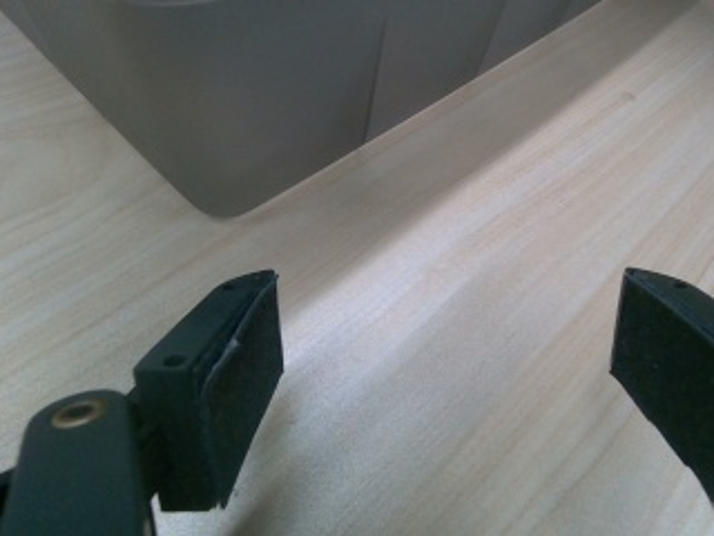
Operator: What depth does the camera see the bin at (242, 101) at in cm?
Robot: About 11.0 cm from the camera.
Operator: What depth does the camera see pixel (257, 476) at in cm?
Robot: About 11.3 cm from the camera.
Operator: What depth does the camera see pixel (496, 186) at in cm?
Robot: About 16.3 cm from the camera.
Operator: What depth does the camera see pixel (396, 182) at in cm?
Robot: About 15.9 cm from the camera.
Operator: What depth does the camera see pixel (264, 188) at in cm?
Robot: About 14.4 cm from the camera.
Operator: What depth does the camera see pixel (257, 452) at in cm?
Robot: About 11.6 cm from the camera.
